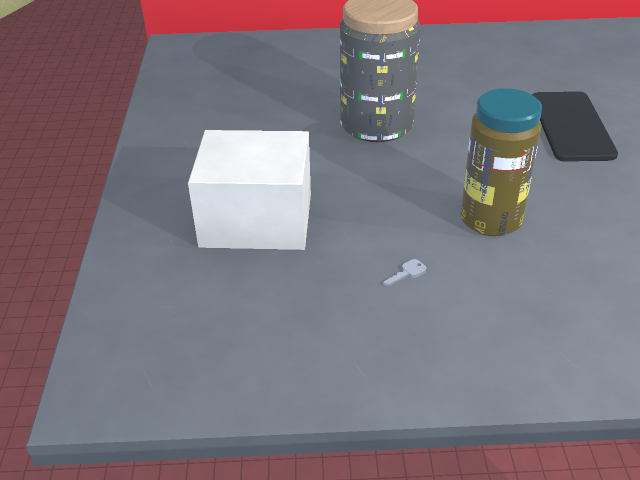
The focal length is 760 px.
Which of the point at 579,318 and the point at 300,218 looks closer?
the point at 579,318

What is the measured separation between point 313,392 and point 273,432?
4.7 centimetres

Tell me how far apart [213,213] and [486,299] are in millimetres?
261

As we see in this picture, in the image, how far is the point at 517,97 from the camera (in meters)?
0.68

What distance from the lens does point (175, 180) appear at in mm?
825

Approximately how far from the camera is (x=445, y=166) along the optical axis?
2.739ft

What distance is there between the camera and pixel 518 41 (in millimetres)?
1064

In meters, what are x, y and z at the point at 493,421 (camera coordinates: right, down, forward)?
(0.132, 0.138, 0.576)

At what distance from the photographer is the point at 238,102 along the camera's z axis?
0.95 m

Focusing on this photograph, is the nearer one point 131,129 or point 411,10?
point 411,10

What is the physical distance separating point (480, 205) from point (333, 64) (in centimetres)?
39.0

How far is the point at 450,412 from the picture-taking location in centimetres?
58.4

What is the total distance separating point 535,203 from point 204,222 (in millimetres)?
337

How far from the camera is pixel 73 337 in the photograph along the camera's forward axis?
0.65 metres

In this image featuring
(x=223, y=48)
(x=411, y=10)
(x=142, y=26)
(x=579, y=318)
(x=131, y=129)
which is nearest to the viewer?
(x=579, y=318)

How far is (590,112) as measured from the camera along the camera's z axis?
0.90 meters

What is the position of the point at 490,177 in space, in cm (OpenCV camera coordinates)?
(15.6, -5.7, 69.4)
